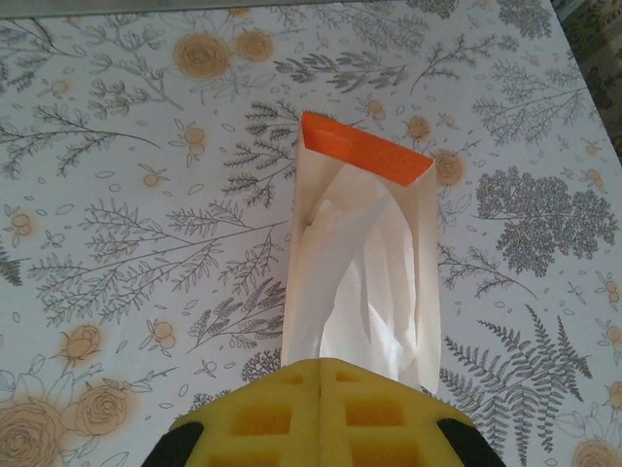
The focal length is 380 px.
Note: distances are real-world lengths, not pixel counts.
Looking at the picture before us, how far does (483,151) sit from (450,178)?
42 mm

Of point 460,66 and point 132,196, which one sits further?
point 460,66

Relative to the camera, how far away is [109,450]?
0.210 m

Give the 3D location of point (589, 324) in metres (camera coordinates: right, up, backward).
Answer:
(0.214, -0.071, -0.291)

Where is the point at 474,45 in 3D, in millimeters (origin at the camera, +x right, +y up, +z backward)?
(145, 169, -338)

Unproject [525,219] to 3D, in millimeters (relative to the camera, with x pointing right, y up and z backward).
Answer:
(170, 11, -303)

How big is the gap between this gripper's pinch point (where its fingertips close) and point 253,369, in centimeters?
15.5

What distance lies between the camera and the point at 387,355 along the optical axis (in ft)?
0.465

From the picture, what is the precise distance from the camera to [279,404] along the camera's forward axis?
71 mm

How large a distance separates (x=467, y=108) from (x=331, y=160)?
0.223 metres

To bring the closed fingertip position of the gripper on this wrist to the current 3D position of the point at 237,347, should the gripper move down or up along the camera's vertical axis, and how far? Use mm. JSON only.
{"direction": "down", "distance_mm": 36}

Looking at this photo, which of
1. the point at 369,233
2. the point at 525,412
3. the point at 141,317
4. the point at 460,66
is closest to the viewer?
the point at 369,233

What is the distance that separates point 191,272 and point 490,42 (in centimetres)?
32.7

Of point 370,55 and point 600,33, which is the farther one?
point 600,33

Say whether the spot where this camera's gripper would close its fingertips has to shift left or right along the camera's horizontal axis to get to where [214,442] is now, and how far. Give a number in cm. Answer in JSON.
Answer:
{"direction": "left", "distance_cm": 1.7}

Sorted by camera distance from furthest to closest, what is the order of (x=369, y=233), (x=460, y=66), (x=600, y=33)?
1. (x=600, y=33)
2. (x=460, y=66)
3. (x=369, y=233)

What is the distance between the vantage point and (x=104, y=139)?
25.1cm

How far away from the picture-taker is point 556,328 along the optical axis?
285 mm

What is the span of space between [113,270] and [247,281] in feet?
0.270

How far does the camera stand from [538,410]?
266 mm

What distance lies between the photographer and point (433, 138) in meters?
0.304

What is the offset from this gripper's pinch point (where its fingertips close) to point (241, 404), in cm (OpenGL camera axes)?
(-1.5, 0.4, 2.3)

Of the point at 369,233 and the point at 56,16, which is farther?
the point at 56,16

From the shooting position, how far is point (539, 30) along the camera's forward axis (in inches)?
14.11

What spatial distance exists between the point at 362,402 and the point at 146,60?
28.4 centimetres

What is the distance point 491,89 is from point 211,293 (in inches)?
11.32

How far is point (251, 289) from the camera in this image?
0.810 feet
